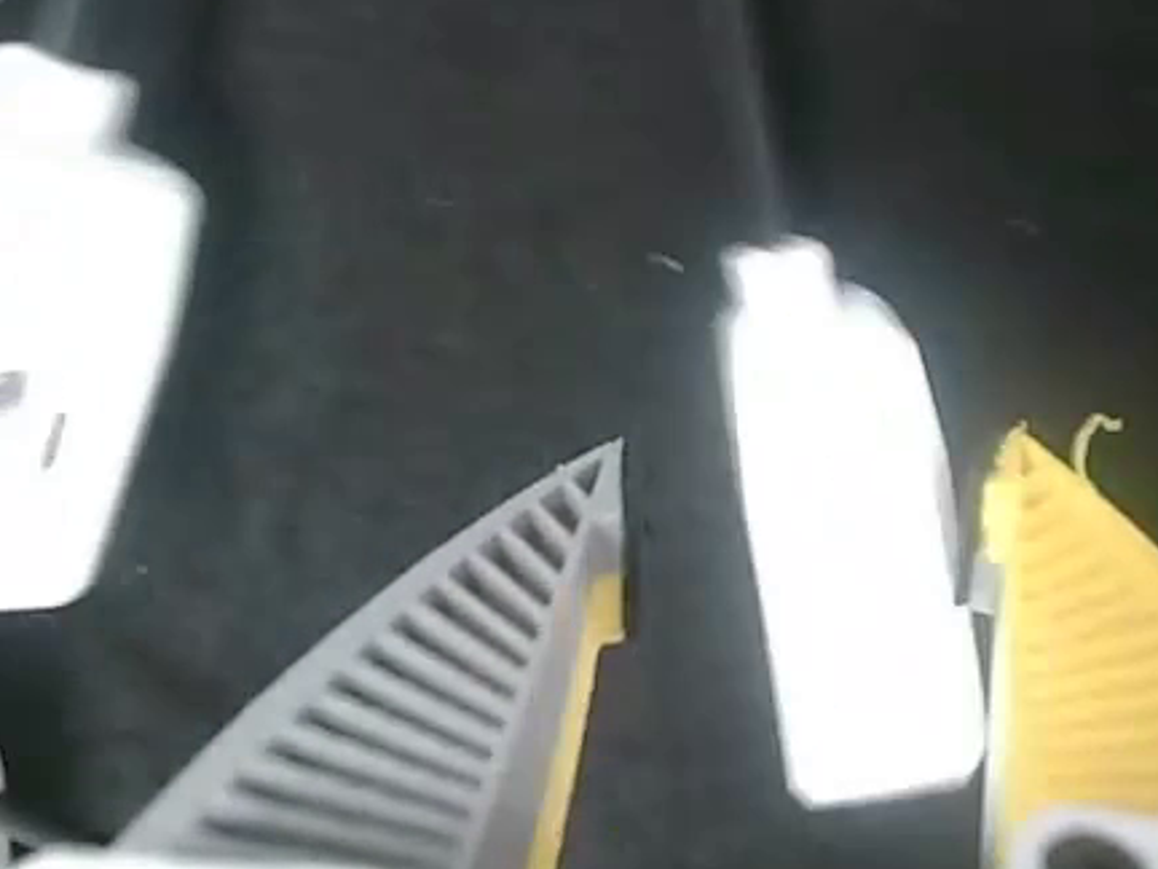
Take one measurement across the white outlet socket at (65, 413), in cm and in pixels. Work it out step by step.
Physical span ≈ 5.8 cm
Opposite edges: (65, 63), (65, 604)
Apparent span = 604 - 63 = 541 px
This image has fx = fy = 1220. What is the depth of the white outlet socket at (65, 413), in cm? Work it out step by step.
Distance = focal length × physical span / apparent span = 1220 × 5.8 / 541 = 13.1 cm
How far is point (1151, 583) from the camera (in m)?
0.104
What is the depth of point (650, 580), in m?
0.151
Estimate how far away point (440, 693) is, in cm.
9.2
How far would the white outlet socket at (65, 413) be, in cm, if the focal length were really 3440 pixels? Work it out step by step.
Distance = focal length × physical span / apparent span = 3440 × 5.8 / 541 = 36.9 cm
